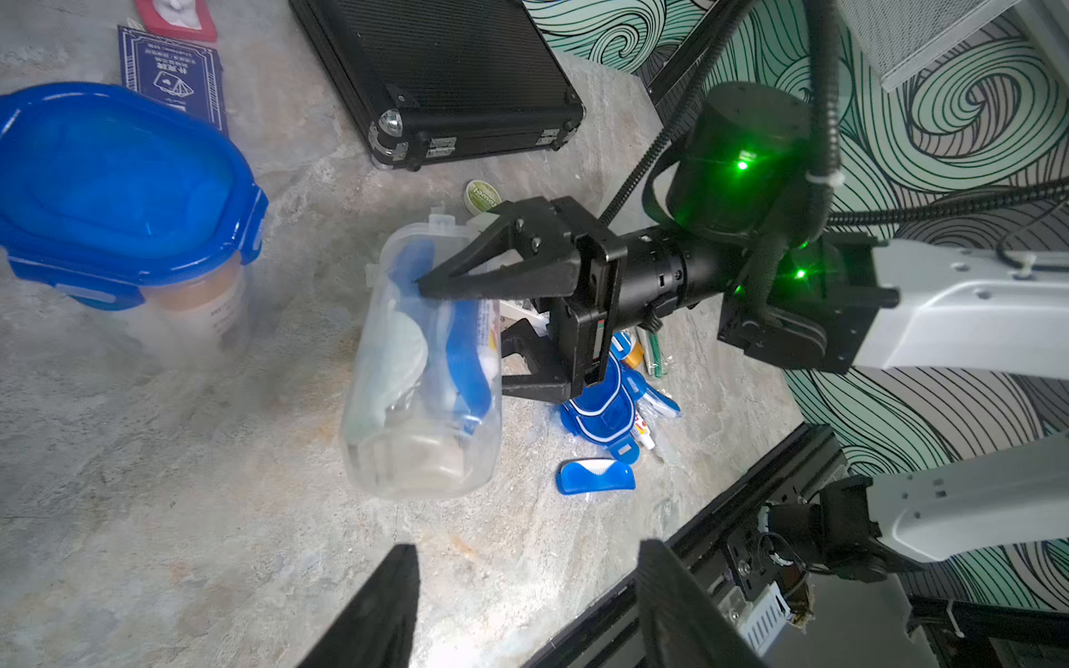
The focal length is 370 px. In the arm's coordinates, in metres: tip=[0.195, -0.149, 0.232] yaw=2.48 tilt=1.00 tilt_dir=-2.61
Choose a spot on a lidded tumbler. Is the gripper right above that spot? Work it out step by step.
Lidded tumbler: at (115, 190)
Where the gripper would land: (373, 534)
Gap right in the picture ≈ -0.140 m
Gap up in the picture ≈ 0.121 m
Picture right, in the arm's axes = (cos(yaw), sin(yaw)) = (cos(2.48), sin(2.48)) = (-0.789, 0.614)
Picture up, in the arm's axes = (-sin(yaw), cos(yaw)) = (-0.614, -0.789)
Move = gap right × picture right + gap up × picture up = -0.140 × (-0.789, 0.614) + 0.121 × (-0.614, -0.789) = (0.036, -0.181) m
Target = tip + move = (0.195, -0.149) + (0.036, -0.181) = (0.231, -0.330) m
Distance to move = √(0.036² + (-0.181)²) = 0.185 m
Lined up (within 0.02 m)? 0.185 ≥ 0.02, so no
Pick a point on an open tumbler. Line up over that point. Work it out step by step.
Open tumbler: at (416, 404)
Where the gripper would land: (373, 534)
Gap right in the picture ≈ -0.018 m (as if seen from straight overhead; perspective puts the point's pixel right of the landing spot)
Gap up in the picture ≈ 0.048 m
Picture right, in the arm's axes = (cos(yaw), sin(yaw)) = (cos(2.48), sin(2.48)) = (-0.789, 0.614)
Picture up, in the arm's axes = (-sin(yaw), cos(yaw)) = (-0.614, -0.789)
Move = gap right × picture right + gap up × picture up = -0.018 × (-0.789, 0.614) + 0.048 × (-0.614, -0.789) = (-0.015, -0.049) m
Target = tip + move = (0.195, -0.149) + (-0.015, -0.049) = (0.180, -0.198) m
Distance to move = √((-0.015)² + (-0.049)²) = 0.051 m
Lined up already (within 0.02 m)? 0.051 ≥ 0.02, so no
